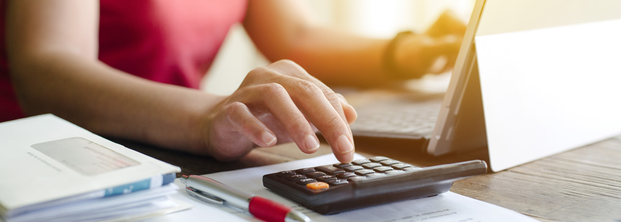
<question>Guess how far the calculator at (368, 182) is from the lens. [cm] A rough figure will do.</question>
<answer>~28 centimeters</answer>
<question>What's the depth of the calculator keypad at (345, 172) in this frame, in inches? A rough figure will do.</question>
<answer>~13 inches</answer>
